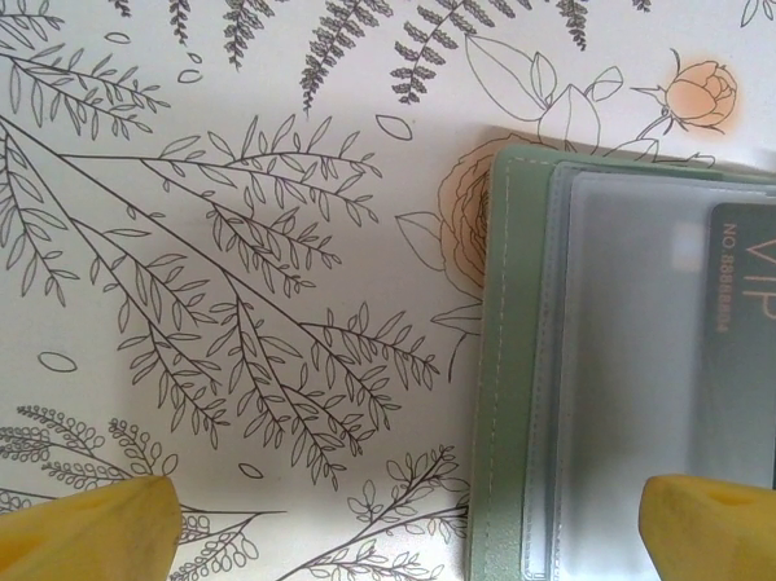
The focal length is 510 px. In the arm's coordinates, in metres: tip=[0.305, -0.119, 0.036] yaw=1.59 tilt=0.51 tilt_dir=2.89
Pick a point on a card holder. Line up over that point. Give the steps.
Card holder: pixel (499, 388)
Where the gripper would land: (413, 464)
Offset right in the picture ≈ 0.018 m
Offset up in the picture ≈ 0.018 m
Picture right, in the arm's axes = (cos(yaw), sin(yaw)) = (cos(1.59), sin(1.59)) = (-0.019, 1.000)
Picture up, in the arm's axes = (-sin(yaw), cos(yaw)) = (-1.000, -0.019)
Move = offset right × picture right + offset up × picture up = 0.018 × (-0.019, 1.000) + 0.018 × (-1.000, -0.019) = (-0.018, 0.018) m
Target = tip + move = (0.305, -0.119) + (-0.018, 0.018) = (0.287, -0.101) m
Distance to move = √((-0.018)² + 0.018²) = 0.025 m
Lined up before moving (within 0.02 m)? 0.025 ≥ 0.02, so no
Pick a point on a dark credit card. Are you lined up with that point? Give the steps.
Dark credit card: pixel (764, 362)
Where the gripper would land: (413, 464)
Offset right in the picture ≈ 0.079 m
Offset up in the picture ≈ 0.022 m
Picture right, in the arm's axes = (cos(yaw), sin(yaw)) = (cos(1.59), sin(1.59)) = (-0.019, 1.000)
Picture up, in the arm's axes = (-sin(yaw), cos(yaw)) = (-1.000, -0.019)
Move = offset right × picture right + offset up × picture up = 0.079 × (-0.019, 1.000) + 0.022 × (-1.000, -0.019) = (-0.024, 0.079) m
Target = tip + move = (0.305, -0.119) + (-0.024, 0.079) = (0.281, -0.040) m
Distance to move = √((-0.024)² + 0.079²) = 0.083 m
Lined up (within 0.02 m)? 0.083 ≥ 0.02, so no
